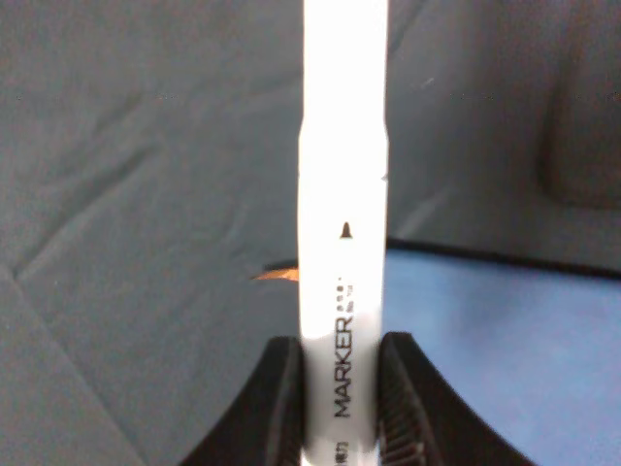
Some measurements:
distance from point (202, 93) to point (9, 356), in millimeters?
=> 169 mm.
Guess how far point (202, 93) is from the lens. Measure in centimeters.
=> 23.9 cm.
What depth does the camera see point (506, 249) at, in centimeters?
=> 25.5 cm.
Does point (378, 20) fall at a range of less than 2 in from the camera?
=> No.
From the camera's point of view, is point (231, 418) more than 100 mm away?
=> No.
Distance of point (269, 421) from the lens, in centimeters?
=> 8.1 cm.
